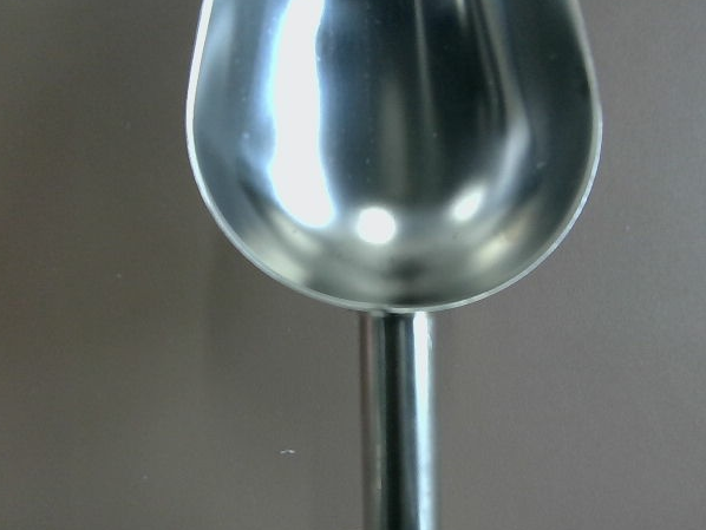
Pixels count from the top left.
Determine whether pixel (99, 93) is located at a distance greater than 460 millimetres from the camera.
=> no
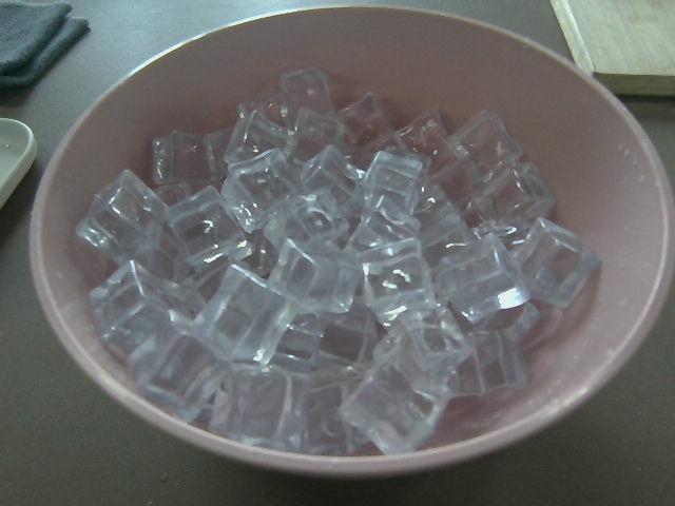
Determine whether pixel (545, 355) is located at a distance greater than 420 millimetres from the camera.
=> no
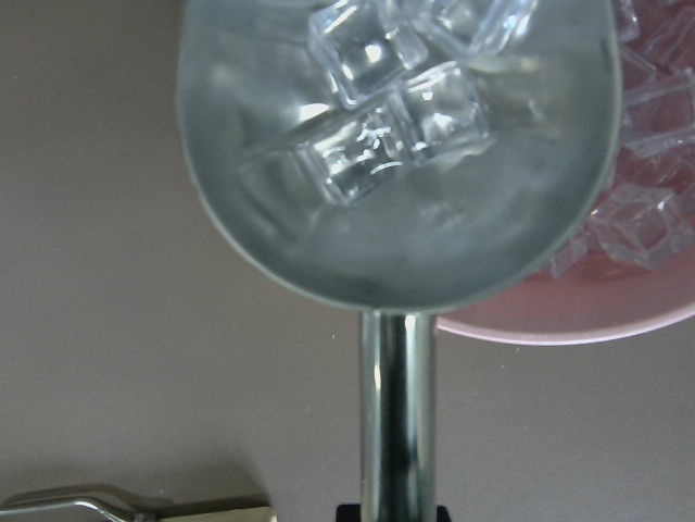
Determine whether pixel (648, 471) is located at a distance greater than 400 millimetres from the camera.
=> no
